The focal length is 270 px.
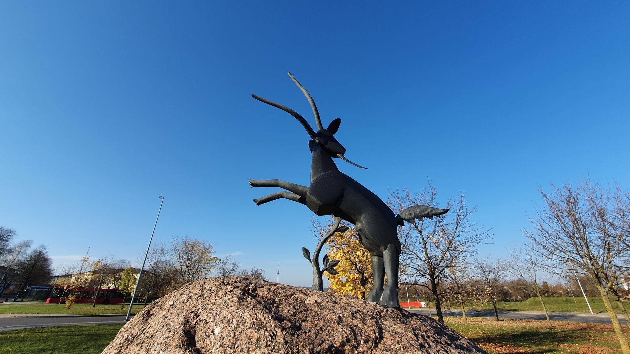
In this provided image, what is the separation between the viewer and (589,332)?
14.6m

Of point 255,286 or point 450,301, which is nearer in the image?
point 255,286

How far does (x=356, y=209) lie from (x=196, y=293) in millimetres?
2506

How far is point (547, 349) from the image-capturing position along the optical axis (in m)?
10.5

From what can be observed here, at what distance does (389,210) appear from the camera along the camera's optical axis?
4523 millimetres

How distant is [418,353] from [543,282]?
32.1 m

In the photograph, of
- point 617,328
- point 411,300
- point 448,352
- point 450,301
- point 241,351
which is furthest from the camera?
point 411,300

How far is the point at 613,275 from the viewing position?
998 cm

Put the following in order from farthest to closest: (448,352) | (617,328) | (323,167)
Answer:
1. (617,328)
2. (323,167)
3. (448,352)

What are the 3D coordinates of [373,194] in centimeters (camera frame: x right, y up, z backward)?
(99, -30, -452)

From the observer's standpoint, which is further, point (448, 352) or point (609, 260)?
point (609, 260)

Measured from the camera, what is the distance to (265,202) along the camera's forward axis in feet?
15.2

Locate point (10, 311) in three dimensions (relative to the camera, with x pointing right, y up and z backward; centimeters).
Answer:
(-2371, -1051, -2073)

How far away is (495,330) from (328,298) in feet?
60.7

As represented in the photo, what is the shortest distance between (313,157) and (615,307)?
94.2 feet

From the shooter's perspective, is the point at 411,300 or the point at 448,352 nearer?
the point at 448,352

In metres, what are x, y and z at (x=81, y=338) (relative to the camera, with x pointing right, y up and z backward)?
(-9.81, -6.81, -11.20)

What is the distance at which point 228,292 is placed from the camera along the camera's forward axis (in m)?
2.99

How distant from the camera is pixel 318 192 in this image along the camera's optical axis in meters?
4.29

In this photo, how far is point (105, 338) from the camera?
11.8 m

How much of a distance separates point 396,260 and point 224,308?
105 inches

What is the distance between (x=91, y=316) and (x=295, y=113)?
25965mm

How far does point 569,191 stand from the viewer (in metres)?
11.3
